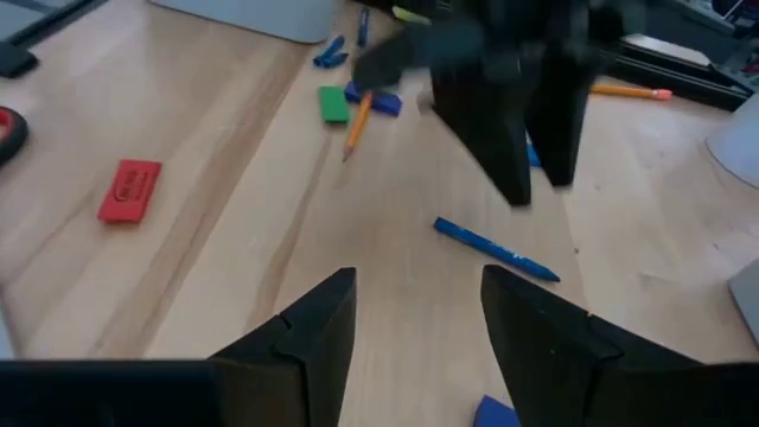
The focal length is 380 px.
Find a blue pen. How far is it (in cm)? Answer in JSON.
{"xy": [446, 227], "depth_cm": 25.3}
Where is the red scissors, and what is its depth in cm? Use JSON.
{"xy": [14, 135], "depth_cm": 22.2}
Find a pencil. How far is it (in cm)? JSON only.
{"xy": [359, 123], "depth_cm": 29.7}
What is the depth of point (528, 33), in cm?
18.1
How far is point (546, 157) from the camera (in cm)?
22.8
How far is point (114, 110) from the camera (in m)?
0.260
